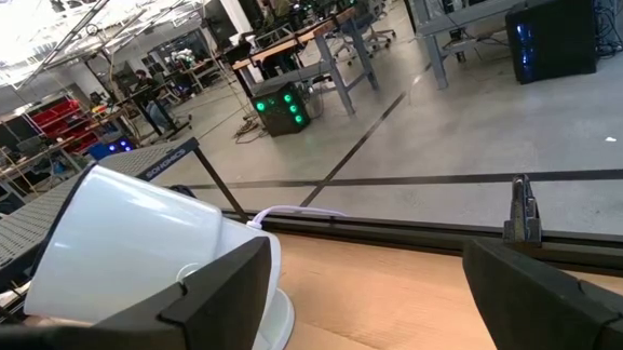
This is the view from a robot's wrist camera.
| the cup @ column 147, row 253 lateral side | left |
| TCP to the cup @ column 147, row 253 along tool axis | 3.9 inches |
